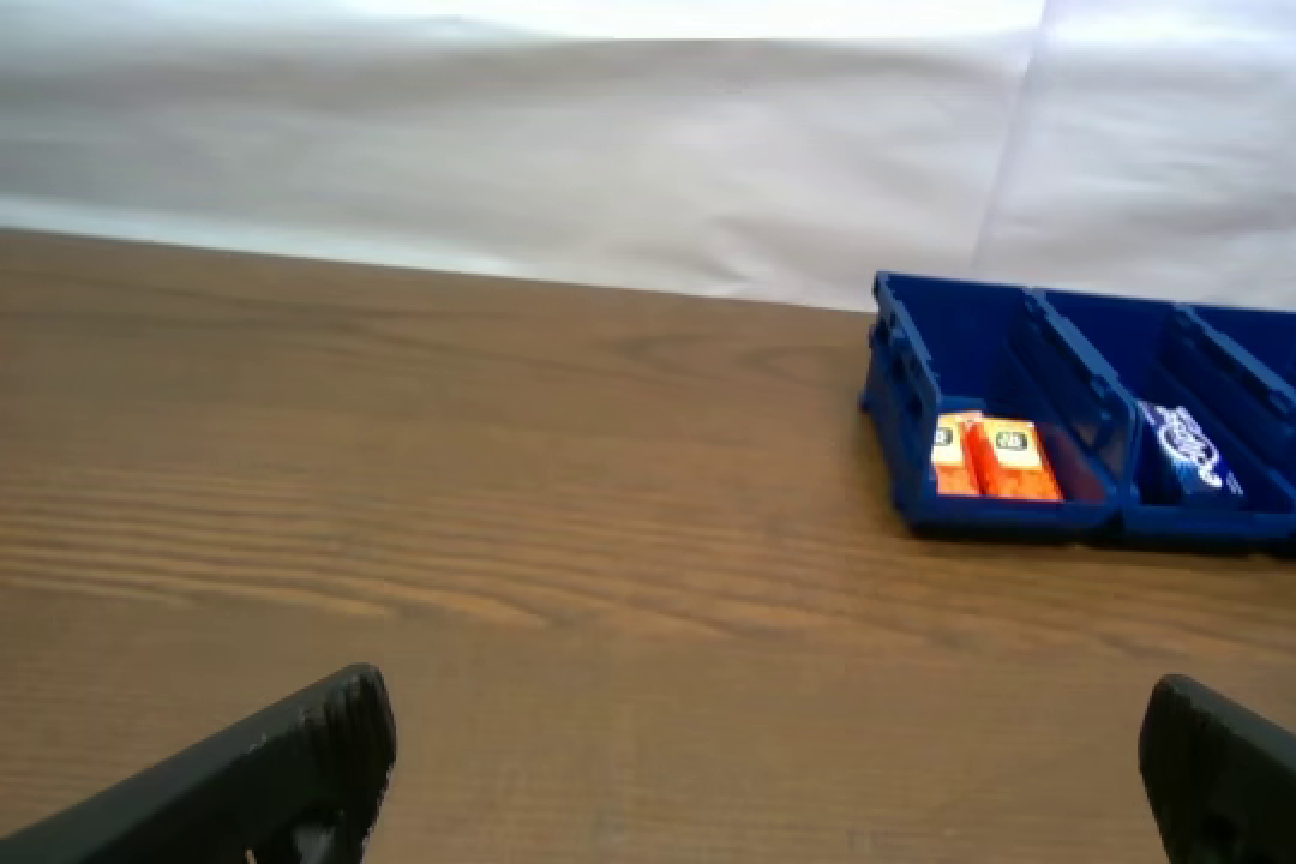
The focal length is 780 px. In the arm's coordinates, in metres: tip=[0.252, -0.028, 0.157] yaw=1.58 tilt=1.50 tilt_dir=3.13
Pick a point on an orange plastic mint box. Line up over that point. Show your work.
Orange plastic mint box: pixel (1011, 459)
Going straight down, the gripper lands: below the picture
Error right in the picture ≈ 0.136 m
Error up in the picture ≈ 0.282 m
Picture right, in the arm's axes = (cos(yaw), sin(yaw)) = (cos(1.58), sin(1.58)) = (-0.009, 1.000)
Picture up, in the arm's axes = (-sin(yaw), cos(yaw)) = (-1.000, -0.009)
Move = error right * picture right + error up * picture up = 0.136 * (-0.009, 1.000) + 0.282 * (-1.000, -0.009) = (-0.283, 0.133) m
Target = tip + move = (0.252, -0.028) + (-0.283, 0.133) = (-0.031, 0.105) m
Length of the move = sqrt((-0.283)^2 + 0.133^2) = 0.313 m
Already lined up (within 0.02 m)? 0.313 >= 0.02, so no
